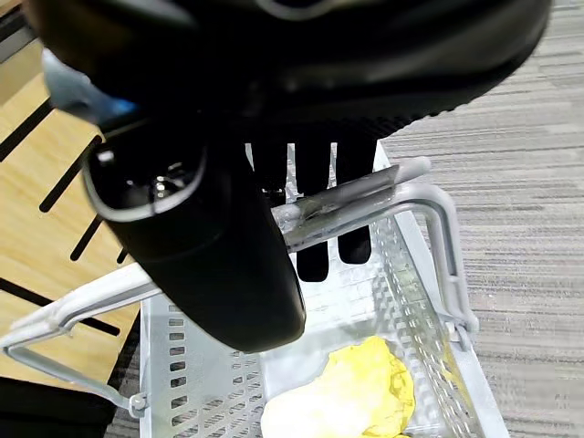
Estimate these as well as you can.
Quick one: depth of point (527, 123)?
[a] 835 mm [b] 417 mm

[a]

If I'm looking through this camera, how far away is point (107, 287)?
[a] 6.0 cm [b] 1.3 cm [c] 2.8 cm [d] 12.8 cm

[d]

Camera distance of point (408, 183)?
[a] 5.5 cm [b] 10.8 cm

[b]

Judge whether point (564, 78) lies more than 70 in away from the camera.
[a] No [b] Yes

[a]

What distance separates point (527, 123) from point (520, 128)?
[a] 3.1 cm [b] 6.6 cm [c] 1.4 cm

[a]

